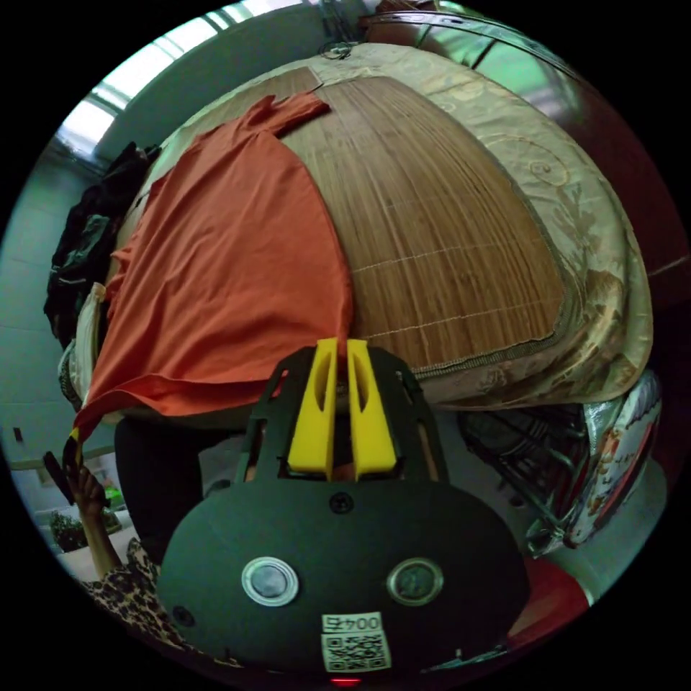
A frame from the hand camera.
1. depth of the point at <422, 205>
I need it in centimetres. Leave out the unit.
17
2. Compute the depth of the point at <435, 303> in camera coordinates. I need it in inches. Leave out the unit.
6
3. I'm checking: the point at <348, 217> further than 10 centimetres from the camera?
Yes
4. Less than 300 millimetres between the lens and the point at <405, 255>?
Yes
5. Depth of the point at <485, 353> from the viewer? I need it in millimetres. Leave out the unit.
147
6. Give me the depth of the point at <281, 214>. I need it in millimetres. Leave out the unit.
205
